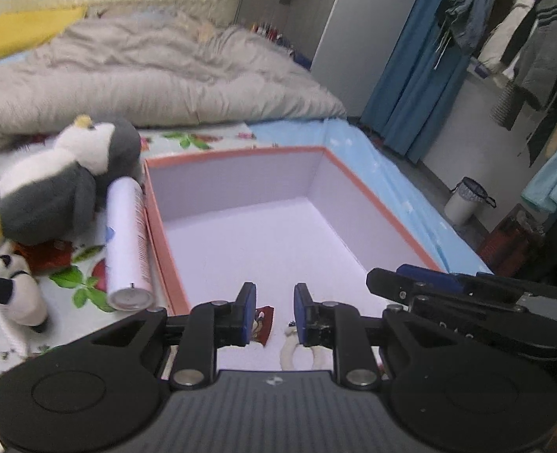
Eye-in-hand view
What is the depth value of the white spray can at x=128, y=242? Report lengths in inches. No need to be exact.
13 in
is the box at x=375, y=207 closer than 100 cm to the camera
Yes
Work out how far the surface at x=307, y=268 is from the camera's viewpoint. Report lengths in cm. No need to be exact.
45 cm
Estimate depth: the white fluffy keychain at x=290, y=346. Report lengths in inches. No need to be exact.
13 in
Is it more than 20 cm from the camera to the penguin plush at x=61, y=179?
Yes
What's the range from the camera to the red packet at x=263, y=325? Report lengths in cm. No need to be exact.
34 cm
